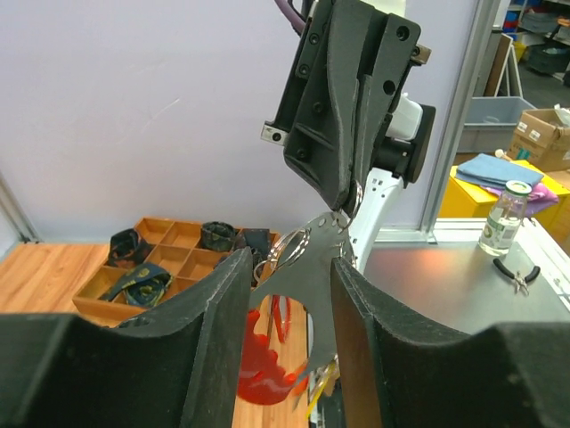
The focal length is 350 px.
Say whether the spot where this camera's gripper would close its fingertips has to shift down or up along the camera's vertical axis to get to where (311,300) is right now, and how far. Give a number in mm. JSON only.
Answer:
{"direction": "down", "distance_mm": 22}

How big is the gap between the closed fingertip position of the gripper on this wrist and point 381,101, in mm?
104

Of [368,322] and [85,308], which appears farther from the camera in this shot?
[85,308]

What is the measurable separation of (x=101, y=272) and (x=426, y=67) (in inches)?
29.97

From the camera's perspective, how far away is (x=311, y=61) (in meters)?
0.211

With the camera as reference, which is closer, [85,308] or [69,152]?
[85,308]

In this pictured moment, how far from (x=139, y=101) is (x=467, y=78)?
63.6 cm

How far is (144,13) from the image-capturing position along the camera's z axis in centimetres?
60.3

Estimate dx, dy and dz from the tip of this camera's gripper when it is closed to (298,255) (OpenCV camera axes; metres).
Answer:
(0.005, 0.000, 0.018)

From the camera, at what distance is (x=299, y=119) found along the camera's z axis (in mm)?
217

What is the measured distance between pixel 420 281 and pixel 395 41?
0.629 metres

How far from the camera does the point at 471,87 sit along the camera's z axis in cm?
65.1

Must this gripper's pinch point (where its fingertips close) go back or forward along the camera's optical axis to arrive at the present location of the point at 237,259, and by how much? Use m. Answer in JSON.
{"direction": "back", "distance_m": 0.019}

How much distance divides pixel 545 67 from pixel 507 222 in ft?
16.266

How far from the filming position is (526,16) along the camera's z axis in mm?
4768

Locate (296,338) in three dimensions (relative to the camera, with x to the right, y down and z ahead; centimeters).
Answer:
(1.0, 22.0, 63.1)

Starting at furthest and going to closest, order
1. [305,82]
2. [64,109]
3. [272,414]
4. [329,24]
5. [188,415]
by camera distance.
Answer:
1. [64,109]
2. [272,414]
3. [305,82]
4. [329,24]
5. [188,415]

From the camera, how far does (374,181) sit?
0.564 metres

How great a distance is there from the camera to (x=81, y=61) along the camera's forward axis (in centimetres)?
65.0

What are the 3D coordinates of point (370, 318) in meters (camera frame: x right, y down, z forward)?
(0.018, 0.023, 0.080)

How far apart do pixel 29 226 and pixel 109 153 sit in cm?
34.0

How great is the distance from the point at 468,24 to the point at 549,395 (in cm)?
73.3

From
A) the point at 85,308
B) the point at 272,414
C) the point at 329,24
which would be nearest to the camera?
the point at 329,24

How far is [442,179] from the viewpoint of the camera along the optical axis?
2.528ft

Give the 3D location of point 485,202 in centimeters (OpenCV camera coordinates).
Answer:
(64.9, -4.7, 114.7)

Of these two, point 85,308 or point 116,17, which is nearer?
point 116,17

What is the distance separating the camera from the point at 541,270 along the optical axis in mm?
750
